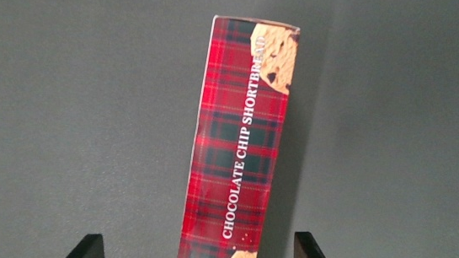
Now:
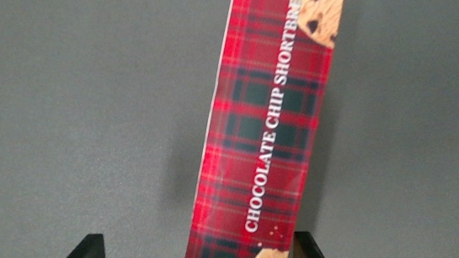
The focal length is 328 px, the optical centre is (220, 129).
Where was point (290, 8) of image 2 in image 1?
[253, 63]
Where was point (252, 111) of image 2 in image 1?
[225, 145]
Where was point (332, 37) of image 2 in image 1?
[287, 86]
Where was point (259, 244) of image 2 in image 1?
[234, 248]
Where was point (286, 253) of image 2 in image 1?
[255, 253]
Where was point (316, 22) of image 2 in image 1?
[274, 74]
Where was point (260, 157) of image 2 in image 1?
[233, 181]
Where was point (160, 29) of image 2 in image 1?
[153, 59]
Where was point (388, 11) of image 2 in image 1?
[350, 39]
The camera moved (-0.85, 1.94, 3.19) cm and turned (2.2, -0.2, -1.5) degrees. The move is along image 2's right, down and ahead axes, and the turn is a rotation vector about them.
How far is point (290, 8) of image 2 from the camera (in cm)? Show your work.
Match in image 1: (253, 63)
Lens distortion: small
Without the rotation = (253, 63) rotated by (-2.2, 0.2, 1.5) degrees = (255, 77)
Disparity in y = 77 - 8 = 69 px
Pixels from centre = 77 - 129 = -52 px
Depth = (focal length × move down - pixels from centre × move ahead) / disparity = (328 × 1.94 - (-52) × 3.19) / 69 = (636.32 - (-165.88)) / 69 = 802.2 / 69 = 11.6 cm
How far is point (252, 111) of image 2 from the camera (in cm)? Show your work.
Match in image 1: (225, 145)
Lens distortion: small
Without the rotation = (225, 145) rotated by (-2.2, 0.2, 1.5) degrees = (226, 158)
Disparity in y = 158 - 111 = 47 px
Pixels from centre = 158 - 129 = 29 px
Depth = (focal length × move down - pixels from centre × move ahead) / disparity = (328 × 1.94 - 29 × 3.19) / 47 = (636.32 - 92.51) / 47 = 543.81 / 47 = 11.6 cm
